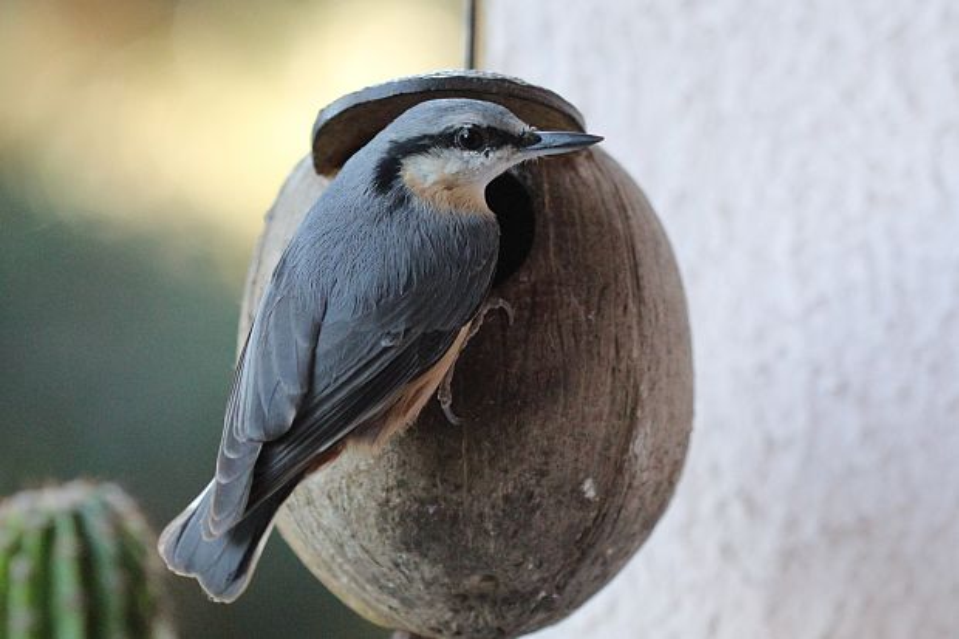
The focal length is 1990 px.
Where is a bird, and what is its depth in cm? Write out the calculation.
Location: (358, 322)
Opposite edges: (195, 577), (497, 104)
Size in the image = √((497 − 195)² + (577 − 104)²) = 561 px
True size ≈ 12.4 cm
Depth = focal length × true size ÷ size in the image = 1990 × 12.4 ÷ 561 = 44.0 cm
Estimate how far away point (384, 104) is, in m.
0.46
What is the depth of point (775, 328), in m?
0.59
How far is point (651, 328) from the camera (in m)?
0.46
